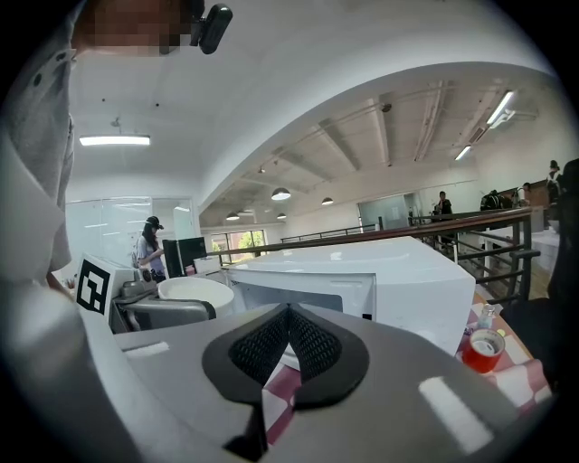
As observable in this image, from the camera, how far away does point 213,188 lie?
2.350 m

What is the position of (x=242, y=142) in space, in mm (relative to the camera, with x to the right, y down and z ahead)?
(-679, -1256, 1672)

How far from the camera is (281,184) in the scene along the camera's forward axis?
508.1 cm

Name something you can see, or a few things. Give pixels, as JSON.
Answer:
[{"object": "small round red-topped container", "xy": [484, 348]}]

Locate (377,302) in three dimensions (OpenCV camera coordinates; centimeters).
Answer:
(8.3, 6.8, 10.8)

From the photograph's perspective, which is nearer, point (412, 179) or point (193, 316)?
point (193, 316)

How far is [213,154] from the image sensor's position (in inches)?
91.34

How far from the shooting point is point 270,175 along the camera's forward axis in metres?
4.707

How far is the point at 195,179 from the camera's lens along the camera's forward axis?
288.2cm

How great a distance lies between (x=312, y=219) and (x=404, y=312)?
5822 mm

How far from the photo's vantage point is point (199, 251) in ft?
5.266

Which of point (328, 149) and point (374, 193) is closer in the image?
point (328, 149)

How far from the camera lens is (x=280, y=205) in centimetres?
609.9

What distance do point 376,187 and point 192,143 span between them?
20.211 ft

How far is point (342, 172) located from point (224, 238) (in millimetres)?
5583

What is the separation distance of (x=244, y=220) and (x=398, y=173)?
647.4cm

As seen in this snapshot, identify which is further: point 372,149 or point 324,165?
point 324,165

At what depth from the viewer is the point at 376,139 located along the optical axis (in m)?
3.395
